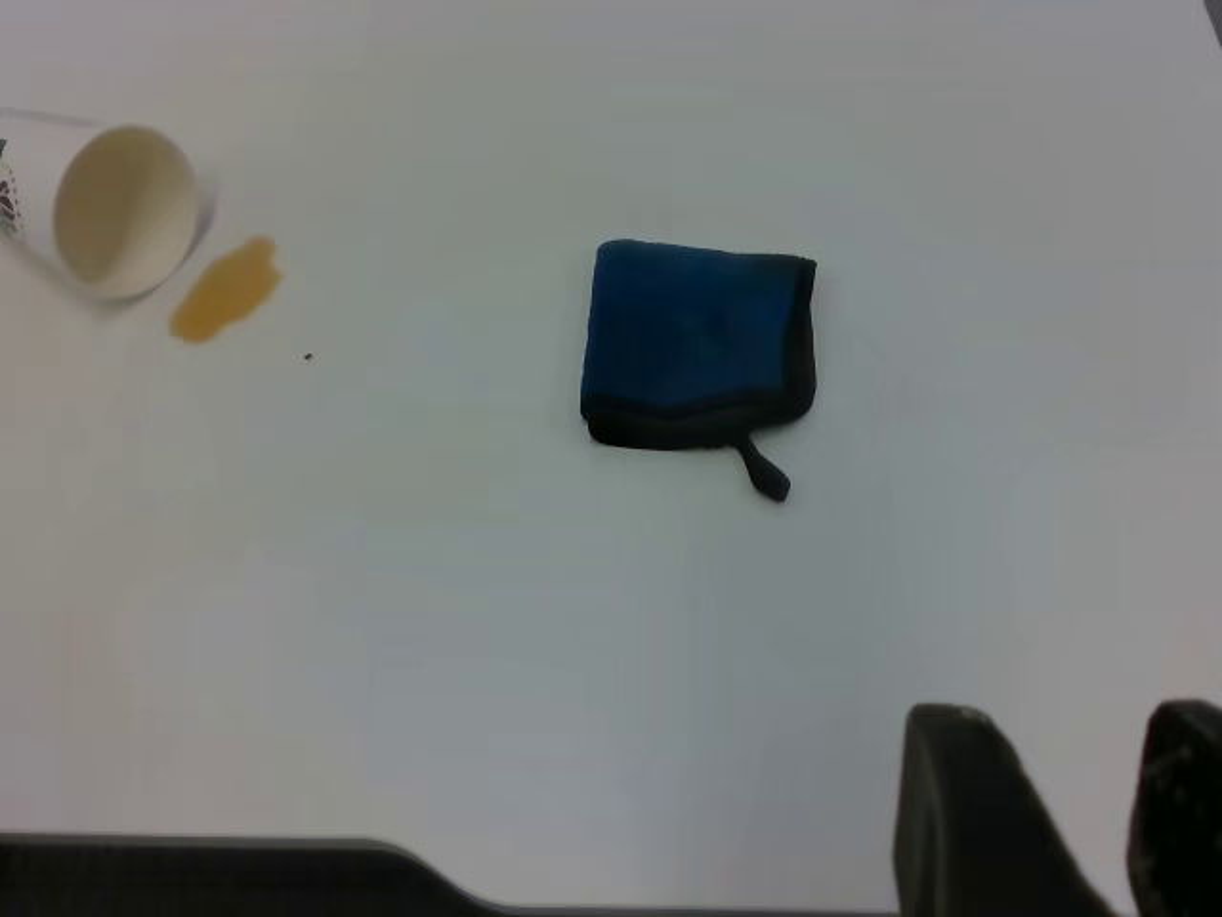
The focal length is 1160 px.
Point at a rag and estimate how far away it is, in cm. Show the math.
Position in the image: (697, 344)
Edges: (585, 357), (815, 381)
Size in pixels = sqrt((815 - 585)^2 + (381 - 357)^2) = 231 px
Real size: about 11.5 cm
Distance from the camera = focal length * real size / size in pixels = 1160 * 11.5 / 231 = 57.7 cm
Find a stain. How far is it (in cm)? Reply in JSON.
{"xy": [224, 289], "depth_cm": 63.0}
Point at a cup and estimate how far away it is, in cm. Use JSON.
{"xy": [119, 211], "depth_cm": 62.3}
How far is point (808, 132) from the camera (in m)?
0.680
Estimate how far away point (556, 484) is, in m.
0.559
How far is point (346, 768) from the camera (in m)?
0.489
